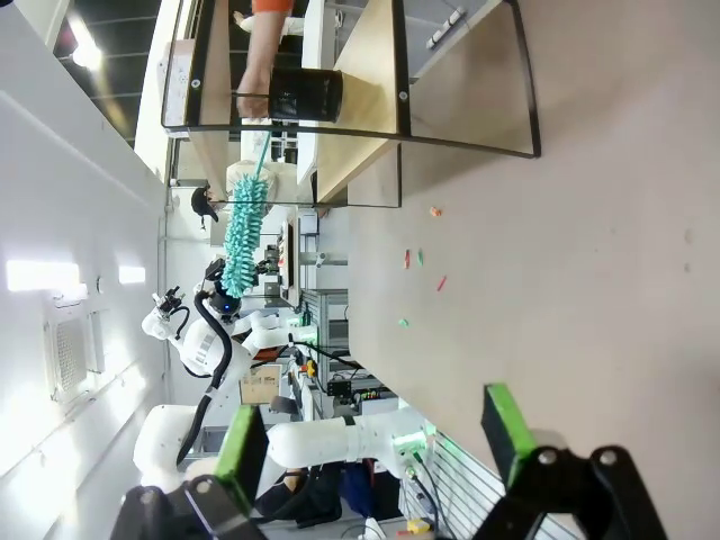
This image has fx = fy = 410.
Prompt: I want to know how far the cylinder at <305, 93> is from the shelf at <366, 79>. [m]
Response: The distance is about 0.128 meters.

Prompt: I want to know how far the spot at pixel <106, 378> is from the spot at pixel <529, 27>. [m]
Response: The distance is about 3.819 meters.

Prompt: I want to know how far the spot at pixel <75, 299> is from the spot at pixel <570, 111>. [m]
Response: The distance is about 3.236 meters.

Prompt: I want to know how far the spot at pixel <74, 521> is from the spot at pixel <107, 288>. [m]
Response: The distance is about 2.054 meters.

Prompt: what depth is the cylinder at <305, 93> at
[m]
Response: Roughly 0.507 meters.

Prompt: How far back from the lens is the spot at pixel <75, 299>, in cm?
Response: 253.3 centimeters or so.

